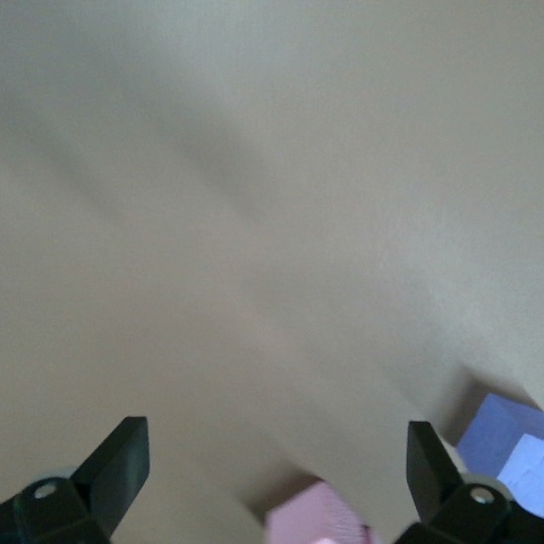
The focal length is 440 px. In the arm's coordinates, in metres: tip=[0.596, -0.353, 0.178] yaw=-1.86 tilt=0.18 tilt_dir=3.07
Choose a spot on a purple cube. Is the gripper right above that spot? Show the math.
Purple cube: at (512, 444)
Going straight down, the gripper lands at: (283, 295)
Offset right in the image ≈ 0.167 m
Offset up in the image ≈ -0.104 m
Image right, in the arm's axes = (cos(yaw), sin(yaw)) = (cos(-1.86), sin(-1.86)) = (-0.285, -0.958)
Image up, in the arm's axes = (-sin(yaw), cos(yaw)) = (0.958, -0.285)
Move = offset right × image right + offset up × image up = 0.167 × (-0.285, -0.958) + (-0.104) × (0.958, -0.285) = (-0.147, -0.130) m
Goal = tip + move = (0.596, -0.353) + (-0.147, -0.130) = (0.449, -0.483) m
Distance to move = √((-0.147)² + (-0.130)²) = 0.196 m
Lined up (within 0.02 m)? 0.196 ≥ 0.02, so no
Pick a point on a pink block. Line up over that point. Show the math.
Pink block: at (316, 516)
Going straight down, the gripper lands at: (283, 295)
Offset right in the image ≈ 0.022 m
Offset up in the image ≈ -0.191 m
Image right, in the arm's axes = (cos(yaw), sin(yaw)) = (cos(-1.86), sin(-1.86)) = (-0.285, -0.958)
Image up, in the arm's axes = (-sin(yaw), cos(yaw)) = (0.958, -0.285)
Move = offset right × image right + offset up × image up = 0.022 × (-0.285, -0.958) + (-0.191) × (0.958, -0.285) = (-0.189, 0.033) m
Goal = tip + move = (0.596, -0.353) + (-0.189, 0.033) = (0.407, -0.320) m
Distance to move = √((-0.189)² + 0.033²) = 0.192 m
Lined up already (within 0.02 m)? 0.192 ≥ 0.02, so no
